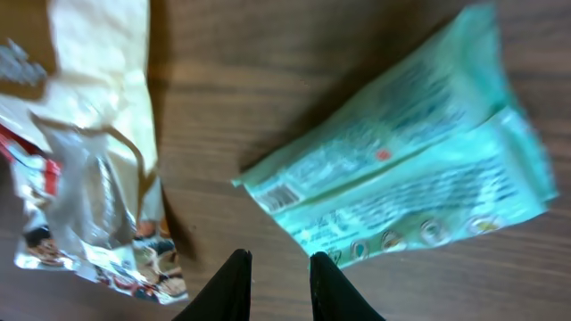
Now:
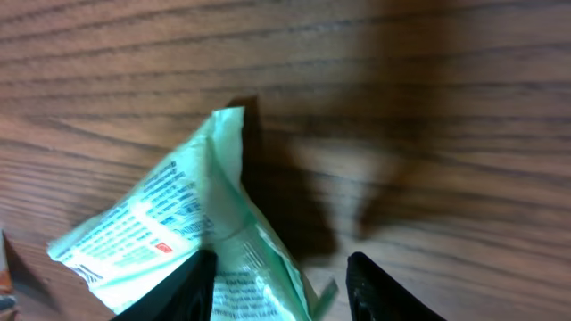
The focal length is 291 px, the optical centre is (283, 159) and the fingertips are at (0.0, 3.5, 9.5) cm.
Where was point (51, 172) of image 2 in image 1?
[231, 113]
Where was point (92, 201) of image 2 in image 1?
[270, 138]
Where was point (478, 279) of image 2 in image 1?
out of view
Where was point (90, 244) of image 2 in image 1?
[303, 162]
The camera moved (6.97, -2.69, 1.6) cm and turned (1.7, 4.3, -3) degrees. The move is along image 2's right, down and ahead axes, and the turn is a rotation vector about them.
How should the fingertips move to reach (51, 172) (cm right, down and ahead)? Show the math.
Match in image 1: (231, 113)
Lens distortion: small
With the camera's turn undone = (231, 113) rotated by (-1.7, -4.3, 3) degrees = (211, 118)
Disparity in x = 211 - 51 = 160 px
Pixels from centre = 211 - 283 = -72 px
Depth = (focal length * move right - pixels from centre * move ahead) / disparity = (291 * 6.97 - (-72) * 1.6) / 160 = (2028.27 - (-115.2)) / 160 = 2143.47 / 160 = 13.4 cm
Right of the camera = (x - centre x) * depth / focal length = (51 - 283) * 13.4 / 291 = -10.7 cm
Down from the camera = (y - centre y) * depth / focal length = (172 - 159) * 13.4 / 291 = 0.6 cm
Offset = (right, down, depth) - fingertips = (-10.7, 0.6, 13.4) - (0.0, 3.5, 9.5) = (-10.7, -2.9, 3.9) cm
Is that point where the fingertips would close? no
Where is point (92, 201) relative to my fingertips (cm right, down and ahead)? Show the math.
Match in image 1: (270, 138)
Lens distortion: small
With the camera's turn undone = (270, 138) rotated by (-1.7, -4.3, 3) degrees = (249, 145)
Disparity in x = 249 - 92 = 157 px
Pixels from centre = 249 - 283 = -34 px
Depth = (focal length * move right - pixels from centre * move ahead) / disparity = (291 * 6.97 - (-34) * 1.6) / 157 = (2028.27 - (-54.4)) / 157 = 2082.67 / 157 = 13.3 cm
Right of the camera ~ -8.9 cm
Down from the camera ~ 2.0 cm
Offset = (right, down, depth) - fingertips = (-8.9, 2.0, 13.3) - (0.0, 3.5, 9.5) = (-8.9, -1.5, 3.8) cm
Is that point where the fingertips would close? no
